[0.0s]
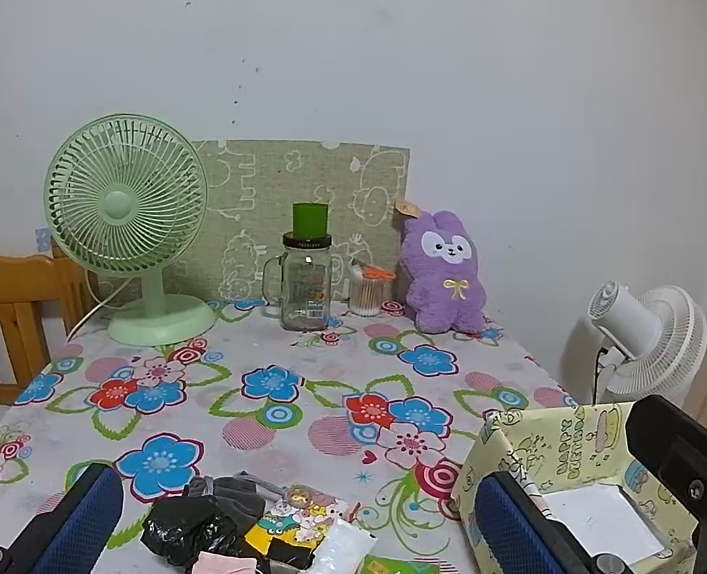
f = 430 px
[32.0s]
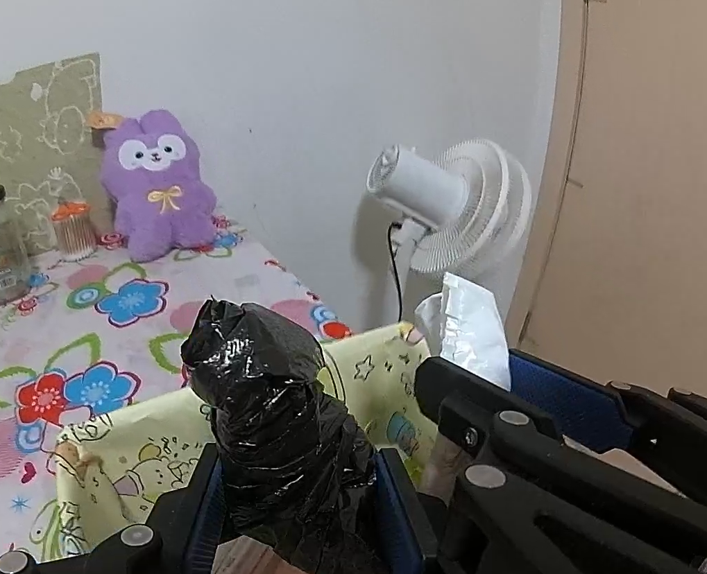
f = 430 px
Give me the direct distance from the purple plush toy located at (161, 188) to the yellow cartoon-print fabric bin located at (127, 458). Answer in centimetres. 39.9 centimeters
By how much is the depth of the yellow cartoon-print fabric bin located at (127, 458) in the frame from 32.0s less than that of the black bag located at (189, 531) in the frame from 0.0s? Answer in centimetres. 4.8 centimeters
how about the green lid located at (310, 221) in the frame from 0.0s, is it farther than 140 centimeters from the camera nope
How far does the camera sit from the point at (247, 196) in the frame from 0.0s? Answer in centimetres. 69.8 centimeters
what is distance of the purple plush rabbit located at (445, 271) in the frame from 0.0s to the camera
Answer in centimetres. 66.9 centimeters
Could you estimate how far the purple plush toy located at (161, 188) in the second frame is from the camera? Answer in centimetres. 48.4 centimeters
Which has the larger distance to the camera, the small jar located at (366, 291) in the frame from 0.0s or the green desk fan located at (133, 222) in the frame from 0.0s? the small jar
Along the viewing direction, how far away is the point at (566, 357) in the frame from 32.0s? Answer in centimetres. 115.5 centimeters
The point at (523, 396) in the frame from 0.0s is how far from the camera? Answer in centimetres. 49.6 centimeters
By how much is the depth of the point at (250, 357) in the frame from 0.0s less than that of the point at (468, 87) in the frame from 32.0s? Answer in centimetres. 31.1 centimeters
